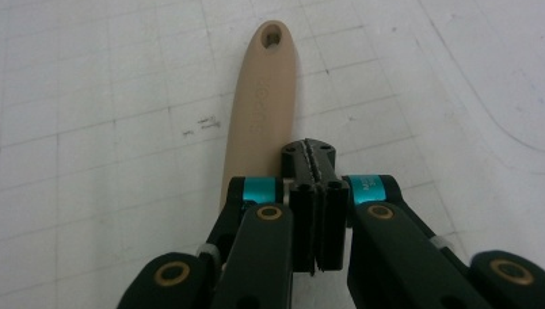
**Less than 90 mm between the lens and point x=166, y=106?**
No

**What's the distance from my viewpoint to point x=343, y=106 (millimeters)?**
Around 124 mm.

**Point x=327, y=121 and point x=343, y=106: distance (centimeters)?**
1.0 cm or so.

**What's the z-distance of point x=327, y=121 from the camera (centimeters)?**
Looks like 12.2 cm.

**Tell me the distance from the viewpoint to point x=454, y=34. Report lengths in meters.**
Maybe 0.135 m.

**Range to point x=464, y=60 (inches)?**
Approximately 5.1 in.

